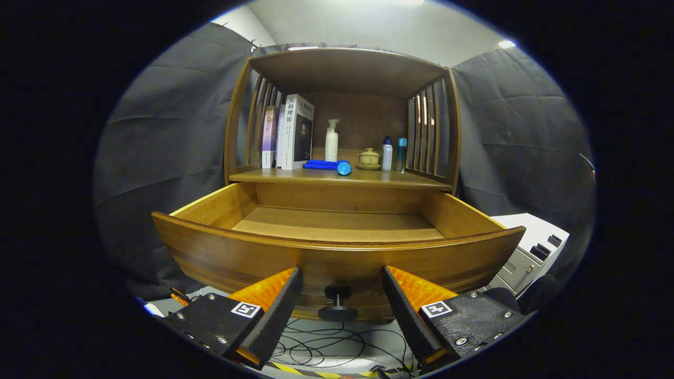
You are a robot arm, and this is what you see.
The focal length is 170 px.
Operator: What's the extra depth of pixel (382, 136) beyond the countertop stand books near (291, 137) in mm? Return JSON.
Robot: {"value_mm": 202}
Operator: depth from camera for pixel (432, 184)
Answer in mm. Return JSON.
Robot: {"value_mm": 355}
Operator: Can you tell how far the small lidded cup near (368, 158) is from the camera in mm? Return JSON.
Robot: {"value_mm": 557}
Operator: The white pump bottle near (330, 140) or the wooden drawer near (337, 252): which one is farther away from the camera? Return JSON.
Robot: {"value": "white pump bottle"}
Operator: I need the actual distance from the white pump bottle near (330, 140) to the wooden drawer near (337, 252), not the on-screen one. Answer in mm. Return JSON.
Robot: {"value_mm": 506}
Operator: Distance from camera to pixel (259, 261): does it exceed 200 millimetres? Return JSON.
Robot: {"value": false}
